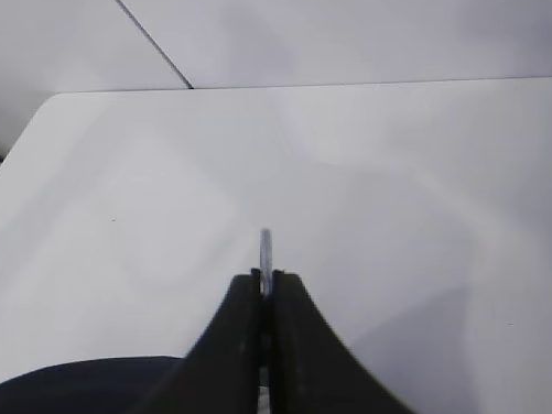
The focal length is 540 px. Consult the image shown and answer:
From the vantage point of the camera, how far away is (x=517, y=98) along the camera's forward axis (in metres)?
0.396

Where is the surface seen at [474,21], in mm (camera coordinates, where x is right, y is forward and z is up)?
(135, 368, 126)

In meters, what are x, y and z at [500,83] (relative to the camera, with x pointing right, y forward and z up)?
(0.169, 0.409, 0.093)

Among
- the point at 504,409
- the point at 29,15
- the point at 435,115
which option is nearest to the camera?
the point at 504,409

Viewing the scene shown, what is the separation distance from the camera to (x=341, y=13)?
1.325ft

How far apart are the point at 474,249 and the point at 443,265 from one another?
2.2 cm

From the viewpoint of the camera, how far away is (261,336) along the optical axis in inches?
3.89

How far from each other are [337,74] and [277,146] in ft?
0.273

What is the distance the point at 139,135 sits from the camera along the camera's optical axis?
0.590 meters

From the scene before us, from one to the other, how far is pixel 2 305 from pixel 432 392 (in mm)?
423

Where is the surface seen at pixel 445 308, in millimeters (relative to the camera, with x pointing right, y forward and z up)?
(106, 343, -64)

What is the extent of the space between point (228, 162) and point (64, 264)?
7.62 inches

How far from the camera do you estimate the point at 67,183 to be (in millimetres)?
605

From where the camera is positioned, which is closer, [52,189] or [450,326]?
[450,326]

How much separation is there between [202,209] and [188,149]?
0.082 m

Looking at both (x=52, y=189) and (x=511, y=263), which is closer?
(x=511, y=263)

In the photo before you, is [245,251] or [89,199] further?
[89,199]

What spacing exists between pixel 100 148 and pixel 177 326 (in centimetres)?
27.1

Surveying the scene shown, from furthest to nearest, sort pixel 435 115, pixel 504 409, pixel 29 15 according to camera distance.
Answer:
pixel 29 15, pixel 435 115, pixel 504 409

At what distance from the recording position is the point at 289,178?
1.503ft

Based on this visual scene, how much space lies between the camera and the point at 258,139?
0.501 metres

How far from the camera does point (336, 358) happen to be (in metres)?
0.083

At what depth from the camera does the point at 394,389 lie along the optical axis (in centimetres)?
33.2
